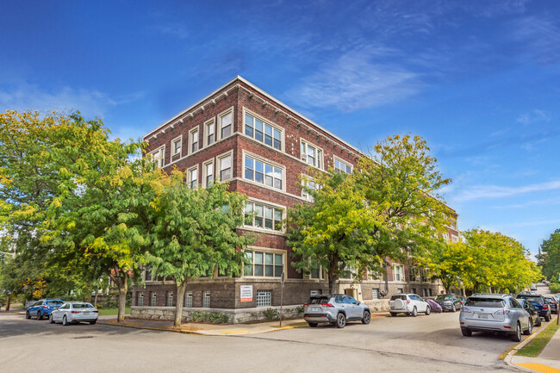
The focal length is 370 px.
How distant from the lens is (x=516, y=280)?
164 feet

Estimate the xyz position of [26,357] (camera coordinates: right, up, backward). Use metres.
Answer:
(-7.23, -4.89, -10.65)

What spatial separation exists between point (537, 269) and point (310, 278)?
189 ft

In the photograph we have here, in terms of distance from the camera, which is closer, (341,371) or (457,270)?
(341,371)

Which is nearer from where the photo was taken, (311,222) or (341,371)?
(341,371)

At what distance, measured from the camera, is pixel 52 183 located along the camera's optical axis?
19.3 m

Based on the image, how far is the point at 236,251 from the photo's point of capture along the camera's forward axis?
65.3ft

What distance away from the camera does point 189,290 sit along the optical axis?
24.4 meters

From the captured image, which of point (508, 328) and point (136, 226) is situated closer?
point (508, 328)

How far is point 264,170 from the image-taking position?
25375mm

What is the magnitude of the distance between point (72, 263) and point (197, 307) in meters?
7.90

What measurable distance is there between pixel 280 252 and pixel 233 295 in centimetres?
494

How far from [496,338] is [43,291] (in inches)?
1775

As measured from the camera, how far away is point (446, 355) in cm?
1043

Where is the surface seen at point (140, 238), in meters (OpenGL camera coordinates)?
(-5.98, -2.21, -15.95)

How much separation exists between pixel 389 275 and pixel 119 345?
30937 millimetres

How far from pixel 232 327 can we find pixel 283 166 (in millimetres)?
11979

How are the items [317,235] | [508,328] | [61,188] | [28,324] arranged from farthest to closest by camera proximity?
1. [28,324]
2. [317,235]
3. [61,188]
4. [508,328]

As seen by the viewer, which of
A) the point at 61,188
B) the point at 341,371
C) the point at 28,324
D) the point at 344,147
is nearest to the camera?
the point at 341,371

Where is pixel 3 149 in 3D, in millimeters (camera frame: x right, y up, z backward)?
(-15175, 2030, -20469)

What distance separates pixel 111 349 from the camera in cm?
1202

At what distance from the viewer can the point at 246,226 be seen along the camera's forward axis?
74.8ft

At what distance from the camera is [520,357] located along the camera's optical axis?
1011cm
